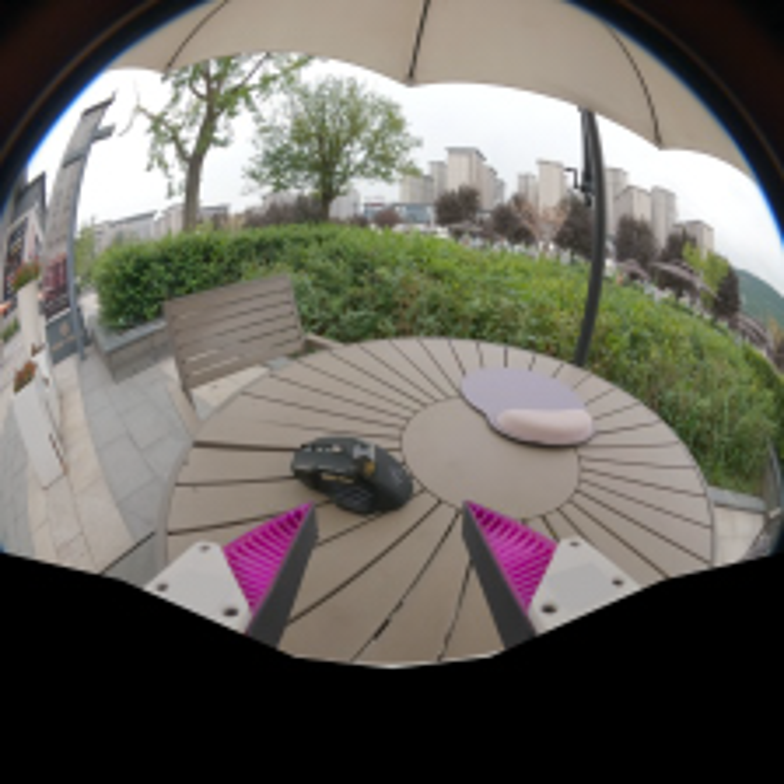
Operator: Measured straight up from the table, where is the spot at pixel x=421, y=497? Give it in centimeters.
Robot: 0.0 cm
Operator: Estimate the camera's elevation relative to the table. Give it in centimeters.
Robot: 23.8 cm
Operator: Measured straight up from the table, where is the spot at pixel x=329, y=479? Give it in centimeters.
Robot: 1.9 cm
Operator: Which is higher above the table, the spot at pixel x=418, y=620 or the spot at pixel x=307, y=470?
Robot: the spot at pixel x=307, y=470
